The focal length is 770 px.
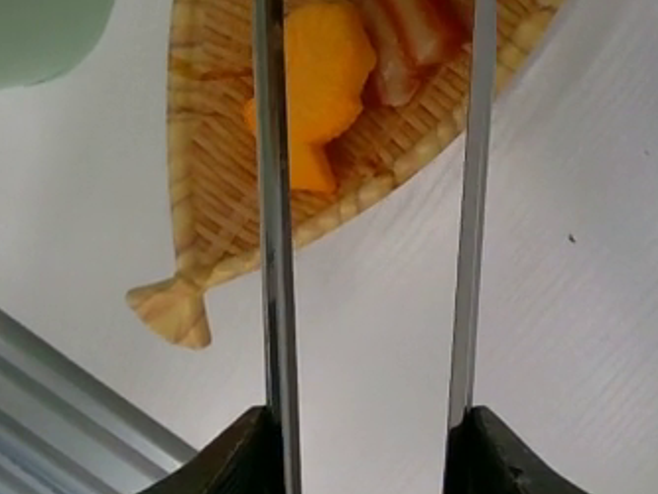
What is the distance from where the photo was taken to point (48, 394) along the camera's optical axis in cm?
36.3

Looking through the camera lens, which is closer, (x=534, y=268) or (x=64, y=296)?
(x=534, y=268)

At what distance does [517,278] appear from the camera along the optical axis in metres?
0.266

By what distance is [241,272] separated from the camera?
249mm

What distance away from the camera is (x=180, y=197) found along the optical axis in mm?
250

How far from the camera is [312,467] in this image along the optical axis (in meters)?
0.326

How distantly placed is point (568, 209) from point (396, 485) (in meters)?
0.137

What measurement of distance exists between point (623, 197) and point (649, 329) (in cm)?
4.7

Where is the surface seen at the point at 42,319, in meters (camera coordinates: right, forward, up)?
(-0.126, 0.350, -0.033)

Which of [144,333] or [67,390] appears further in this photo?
[67,390]

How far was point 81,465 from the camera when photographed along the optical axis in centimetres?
37.1

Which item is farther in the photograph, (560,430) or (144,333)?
(144,333)

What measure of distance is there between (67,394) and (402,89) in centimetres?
22.1

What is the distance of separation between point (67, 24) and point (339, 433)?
7.19 inches

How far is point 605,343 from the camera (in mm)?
262

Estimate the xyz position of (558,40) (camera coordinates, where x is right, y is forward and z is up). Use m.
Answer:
(0.070, 0.236, 0.063)

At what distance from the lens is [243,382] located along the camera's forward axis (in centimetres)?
32.3

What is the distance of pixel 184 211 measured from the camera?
250 mm

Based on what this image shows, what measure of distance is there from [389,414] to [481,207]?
0.096 metres

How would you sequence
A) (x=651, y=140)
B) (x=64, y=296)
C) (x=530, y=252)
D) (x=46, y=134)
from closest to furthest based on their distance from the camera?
(x=651, y=140)
(x=530, y=252)
(x=46, y=134)
(x=64, y=296)

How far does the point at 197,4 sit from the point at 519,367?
0.163 metres

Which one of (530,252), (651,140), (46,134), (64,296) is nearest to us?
(651,140)

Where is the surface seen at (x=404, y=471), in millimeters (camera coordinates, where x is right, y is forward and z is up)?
(31, 310, -92)
